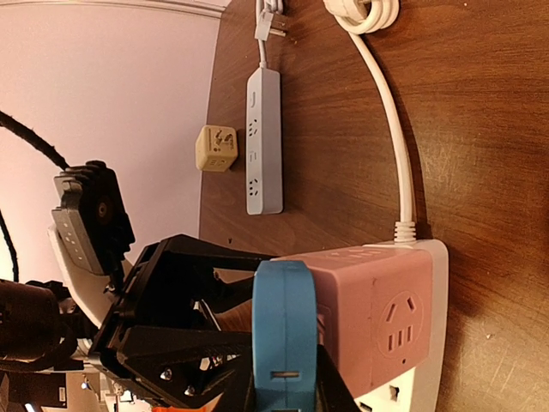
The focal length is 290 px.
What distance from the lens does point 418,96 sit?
16.4 centimetres

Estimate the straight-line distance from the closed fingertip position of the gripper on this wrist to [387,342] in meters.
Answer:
0.05

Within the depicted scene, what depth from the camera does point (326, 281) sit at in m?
0.10

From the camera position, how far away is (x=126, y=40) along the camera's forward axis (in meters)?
0.57

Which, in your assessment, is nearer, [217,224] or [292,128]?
[292,128]

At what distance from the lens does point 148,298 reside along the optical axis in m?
0.15

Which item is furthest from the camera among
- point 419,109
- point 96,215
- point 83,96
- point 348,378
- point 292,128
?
point 83,96

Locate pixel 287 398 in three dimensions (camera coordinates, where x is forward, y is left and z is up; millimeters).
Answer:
(69, -3, -54)

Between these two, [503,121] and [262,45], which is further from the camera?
[262,45]

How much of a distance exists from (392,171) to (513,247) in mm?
96

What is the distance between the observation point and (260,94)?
0.31 meters

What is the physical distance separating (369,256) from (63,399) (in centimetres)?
110.6

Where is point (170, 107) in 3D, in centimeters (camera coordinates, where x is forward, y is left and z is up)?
(64.8, 26.3, 23.4)

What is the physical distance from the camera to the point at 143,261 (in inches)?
7.09

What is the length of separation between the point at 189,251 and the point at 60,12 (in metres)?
0.76

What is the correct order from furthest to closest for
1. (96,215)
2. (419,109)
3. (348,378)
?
1. (419,109)
2. (96,215)
3. (348,378)

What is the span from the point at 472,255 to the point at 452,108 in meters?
0.08

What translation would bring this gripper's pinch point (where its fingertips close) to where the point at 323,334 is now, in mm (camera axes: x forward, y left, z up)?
(9, -15, 6)

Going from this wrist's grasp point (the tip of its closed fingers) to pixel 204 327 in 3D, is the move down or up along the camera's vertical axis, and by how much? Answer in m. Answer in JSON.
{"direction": "down", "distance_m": 0.032}

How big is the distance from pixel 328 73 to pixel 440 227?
171 mm

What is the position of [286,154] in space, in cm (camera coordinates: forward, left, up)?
(31.7, -0.8, 5.4)

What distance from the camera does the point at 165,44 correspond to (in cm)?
61.5

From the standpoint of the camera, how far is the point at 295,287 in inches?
3.18

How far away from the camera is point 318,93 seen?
10.33 inches

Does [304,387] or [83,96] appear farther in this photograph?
[83,96]

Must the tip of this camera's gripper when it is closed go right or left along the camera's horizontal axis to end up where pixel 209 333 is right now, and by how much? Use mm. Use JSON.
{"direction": "left", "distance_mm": 34}

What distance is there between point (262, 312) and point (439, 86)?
161 mm
